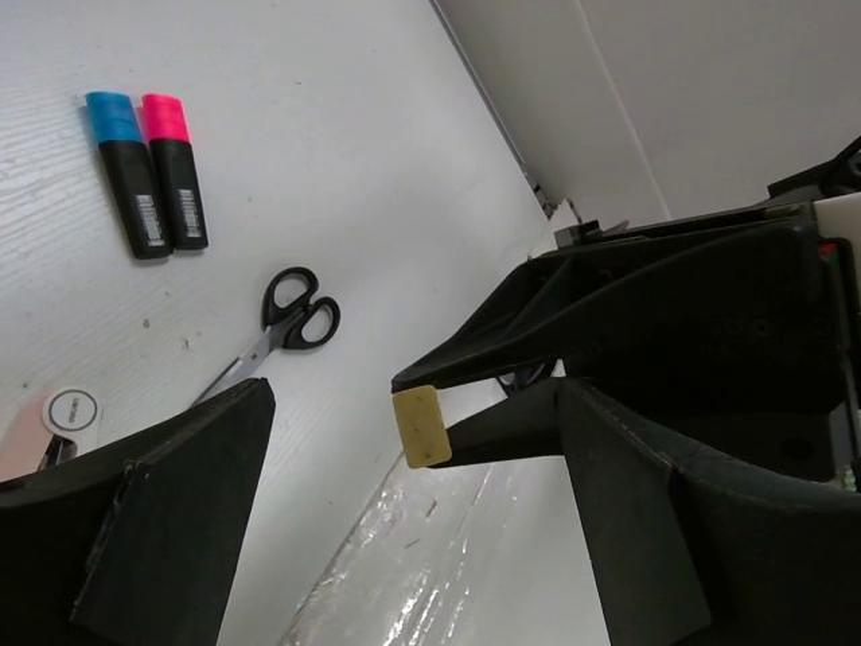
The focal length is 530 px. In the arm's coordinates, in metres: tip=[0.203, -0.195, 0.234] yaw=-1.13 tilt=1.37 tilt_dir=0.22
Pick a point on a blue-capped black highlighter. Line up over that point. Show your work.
Blue-capped black highlighter: pixel (127, 162)
Spot straight below the gripper: (413, 387)
Offset right in the picture ≈ -0.043 m
Offset up in the picture ≈ 0.178 m
Picture right, in the arm's axes = (cos(yaw), sin(yaw)) = (cos(-1.13), sin(-1.13)) = (0.427, -0.904)
Picture up, in the arm's axes = (-sin(yaw), cos(yaw)) = (0.904, 0.427)
Move = offset right * picture right + offset up * picture up = -0.043 * (0.427, -0.904) + 0.178 * (0.904, 0.427) = (0.143, 0.115) m
Target = tip + move = (0.203, -0.195) + (0.143, 0.115) = (0.346, -0.080) m
Length of the move = sqrt(0.143^2 + 0.115^2) = 0.184 m
Already lined up (within 0.02 m)? 0.184 >= 0.02, so no
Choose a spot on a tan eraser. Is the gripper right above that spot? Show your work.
Tan eraser: pixel (423, 434)
Spot straight below the gripper: (413, 387)
Offset right in the picture ≈ 0.007 m
Offset up in the picture ≈ -0.012 m
Picture right, in the arm's axes = (cos(yaw), sin(yaw)) = (cos(-1.13), sin(-1.13)) = (0.427, -0.904)
Picture up, in the arm's axes = (-sin(yaw), cos(yaw)) = (0.904, 0.427)
Move = offset right * picture right + offset up * picture up = 0.007 * (0.427, -0.904) + (-0.012) * (0.904, 0.427) = (-0.008, -0.011) m
Target = tip + move = (0.203, -0.195) + (-0.008, -0.011) = (0.195, -0.206) m
Length of the move = sqrt((-0.008)^2 + (-0.011)^2) = 0.014 m
Lined up (within 0.02 m)? 0.014 < 0.02, so yes
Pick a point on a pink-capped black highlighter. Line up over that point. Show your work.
Pink-capped black highlighter: pixel (166, 128)
Spot straight below the gripper: (413, 387)
Offset right in the picture ≈ -0.027 m
Offset up in the picture ≈ 0.214 m
Picture right, in the arm's axes = (cos(yaw), sin(yaw)) = (cos(-1.13), sin(-1.13)) = (0.427, -0.904)
Picture up, in the arm's axes = (-sin(yaw), cos(yaw)) = (0.904, 0.427)
Move = offset right * picture right + offset up * picture up = -0.027 * (0.427, -0.904) + 0.214 * (0.904, 0.427) = (0.182, 0.116) m
Target = tip + move = (0.203, -0.195) + (0.182, 0.116) = (0.385, -0.079) m
Length of the move = sqrt(0.182^2 + 0.116^2) = 0.216 m
Already lined up (within 0.02 m)? 0.216 >= 0.02, so no
